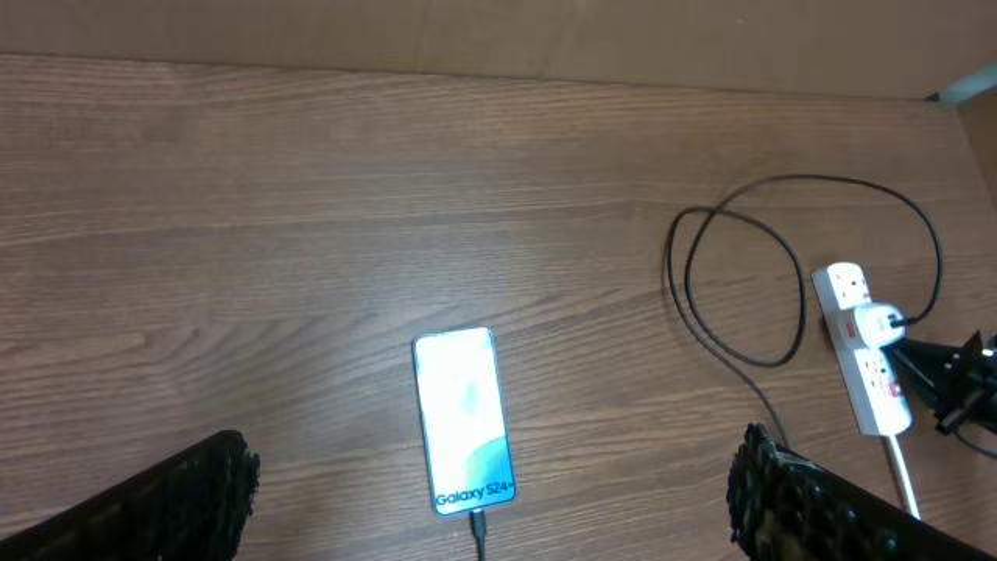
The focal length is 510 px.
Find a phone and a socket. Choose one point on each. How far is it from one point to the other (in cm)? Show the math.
Phone: at (469, 452), depth ≈ 46.0 cm
Socket: at (880, 407), depth ≈ 59.5 cm
Offset across the image ≈ 48.1 cm
Depth offset = 59.5 - 46.0 = 13.5 cm
Straight-line distance = √(offset across the image² + depth offset²) = √(48.1² + 13.5²) = 50.0 cm
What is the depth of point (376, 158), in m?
0.512
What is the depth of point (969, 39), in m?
0.663
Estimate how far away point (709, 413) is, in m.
0.552
